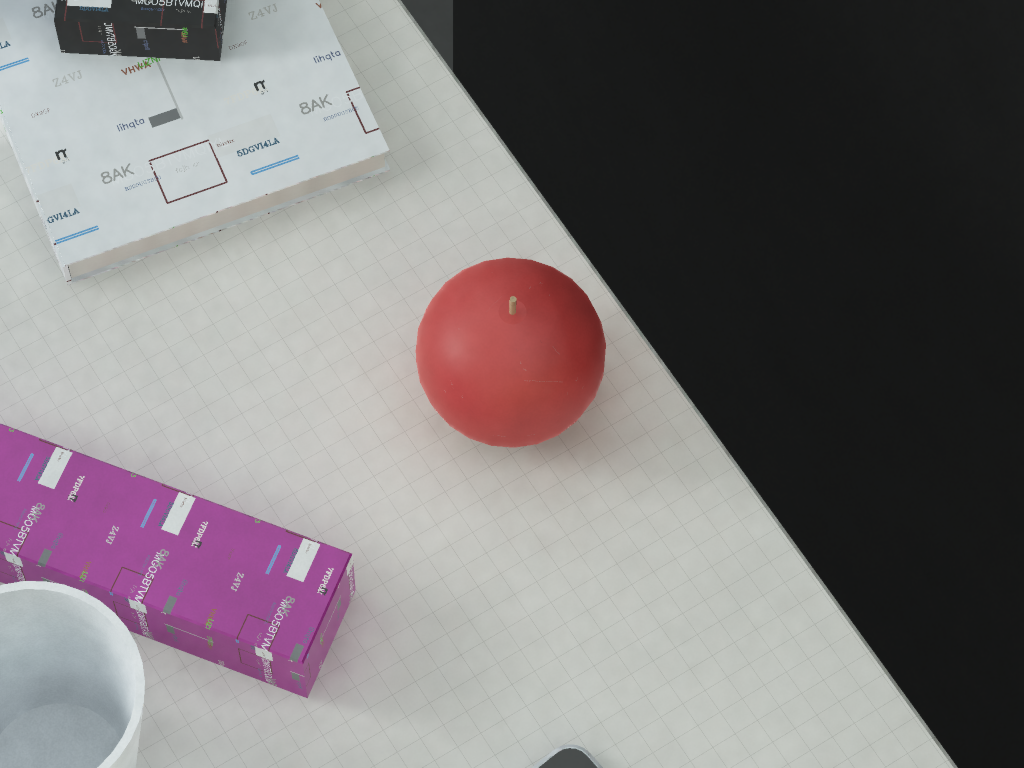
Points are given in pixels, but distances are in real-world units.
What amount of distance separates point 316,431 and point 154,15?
0.184 meters

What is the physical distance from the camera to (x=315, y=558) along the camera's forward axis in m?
1.031

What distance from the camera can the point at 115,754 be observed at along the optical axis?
944mm

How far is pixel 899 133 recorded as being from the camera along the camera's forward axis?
1378 millimetres

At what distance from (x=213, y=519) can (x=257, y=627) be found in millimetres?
46

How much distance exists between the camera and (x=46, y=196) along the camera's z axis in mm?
1120

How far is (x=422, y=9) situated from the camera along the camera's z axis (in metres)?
2.198

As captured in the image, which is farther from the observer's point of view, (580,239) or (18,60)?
(580,239)

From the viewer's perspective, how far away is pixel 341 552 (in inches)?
40.63

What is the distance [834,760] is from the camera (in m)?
1.040

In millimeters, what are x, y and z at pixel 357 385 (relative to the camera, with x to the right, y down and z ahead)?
(-61, 1, 1104)

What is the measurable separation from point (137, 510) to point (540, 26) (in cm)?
79.7

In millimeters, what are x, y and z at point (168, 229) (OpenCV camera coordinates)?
(-137, -62, 1116)

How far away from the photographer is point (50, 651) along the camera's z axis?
100.7cm

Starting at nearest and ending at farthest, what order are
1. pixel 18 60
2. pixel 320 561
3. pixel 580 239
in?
pixel 320 561 < pixel 18 60 < pixel 580 239

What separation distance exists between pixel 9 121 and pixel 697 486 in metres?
0.317

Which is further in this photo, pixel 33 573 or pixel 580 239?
pixel 580 239

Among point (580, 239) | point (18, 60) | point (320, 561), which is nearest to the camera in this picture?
point (320, 561)

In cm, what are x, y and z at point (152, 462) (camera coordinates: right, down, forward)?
(-14.0, 3.1, 108.8)

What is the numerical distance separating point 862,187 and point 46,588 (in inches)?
24.22

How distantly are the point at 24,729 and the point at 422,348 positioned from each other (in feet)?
0.674

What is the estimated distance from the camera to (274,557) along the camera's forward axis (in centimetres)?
103.1
